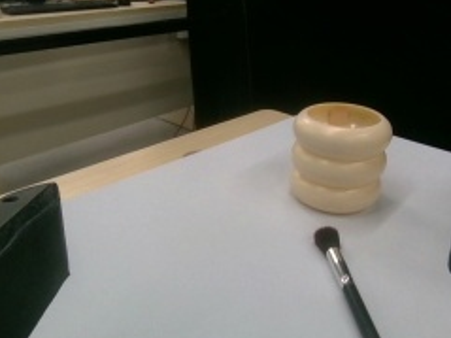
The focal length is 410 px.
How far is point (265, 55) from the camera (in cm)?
145.2
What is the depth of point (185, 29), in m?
1.408
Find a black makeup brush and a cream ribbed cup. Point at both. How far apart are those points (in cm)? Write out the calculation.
Black makeup brush: pixel (327, 236), depth: about 38.6 cm
Cream ribbed cup: pixel (342, 131), depth: about 40.5 cm
Gap across the image: about 10.4 cm
Depth gap = 40.5 - 38.6 = 1.9 cm
Straight-line distance = sqrt(gap across the image^2 + depth gap^2) = sqrt(10.4^2 + 1.9^2) = 10.6 cm
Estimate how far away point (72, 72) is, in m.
1.562
